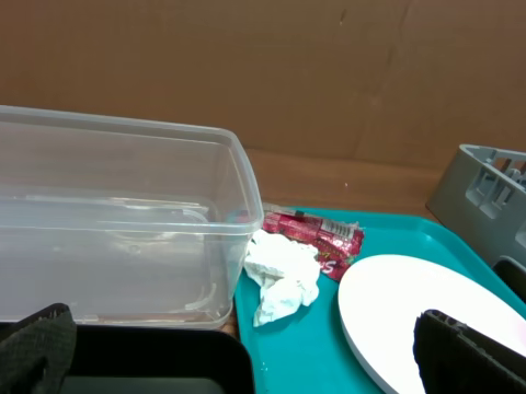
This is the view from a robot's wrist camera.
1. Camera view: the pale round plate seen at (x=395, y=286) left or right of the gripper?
right
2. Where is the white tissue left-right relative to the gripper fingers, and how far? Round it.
3 centimetres to the right
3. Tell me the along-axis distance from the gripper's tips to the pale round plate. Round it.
approx. 22 centimetres
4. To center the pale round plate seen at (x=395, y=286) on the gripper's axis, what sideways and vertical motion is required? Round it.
15 centimetres to the right; 17 centimetres down
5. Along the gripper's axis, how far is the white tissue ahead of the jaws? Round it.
approx. 19 centimetres
